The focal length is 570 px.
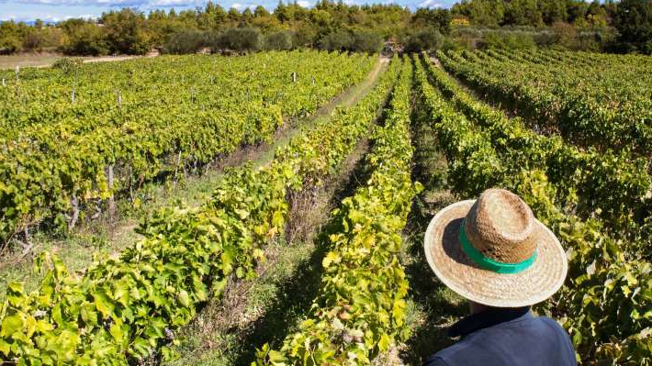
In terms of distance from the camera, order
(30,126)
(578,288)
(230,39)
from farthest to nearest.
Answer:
(230,39) → (30,126) → (578,288)

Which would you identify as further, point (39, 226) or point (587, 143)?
point (587, 143)

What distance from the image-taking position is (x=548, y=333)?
2021 millimetres

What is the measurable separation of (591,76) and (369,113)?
32584 mm

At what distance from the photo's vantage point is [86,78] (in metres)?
36.6

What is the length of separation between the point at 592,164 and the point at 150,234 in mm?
6867

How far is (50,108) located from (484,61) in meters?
51.0

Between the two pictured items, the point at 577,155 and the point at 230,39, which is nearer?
the point at 577,155

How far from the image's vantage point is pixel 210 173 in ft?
44.9

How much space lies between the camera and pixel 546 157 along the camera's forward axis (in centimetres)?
1007

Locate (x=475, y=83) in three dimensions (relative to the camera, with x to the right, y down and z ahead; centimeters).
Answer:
(980, -648, 3696)

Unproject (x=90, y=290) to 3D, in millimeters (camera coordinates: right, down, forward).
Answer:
(-1720, 792, 4310)

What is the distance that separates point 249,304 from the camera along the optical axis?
6.83m

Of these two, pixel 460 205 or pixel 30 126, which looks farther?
pixel 30 126

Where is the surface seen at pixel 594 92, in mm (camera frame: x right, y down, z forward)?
(13627, -4604, 28205)

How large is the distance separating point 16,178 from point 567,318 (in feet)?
23.8

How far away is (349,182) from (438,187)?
6.72 feet

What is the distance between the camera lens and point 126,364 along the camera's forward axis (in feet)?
14.2

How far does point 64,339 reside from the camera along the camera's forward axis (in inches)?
148

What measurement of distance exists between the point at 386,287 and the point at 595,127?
13539 millimetres

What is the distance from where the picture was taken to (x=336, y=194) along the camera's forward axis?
11924 millimetres

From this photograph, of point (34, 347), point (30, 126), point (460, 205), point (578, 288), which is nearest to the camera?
point (460, 205)

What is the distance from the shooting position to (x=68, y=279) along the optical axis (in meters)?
4.35
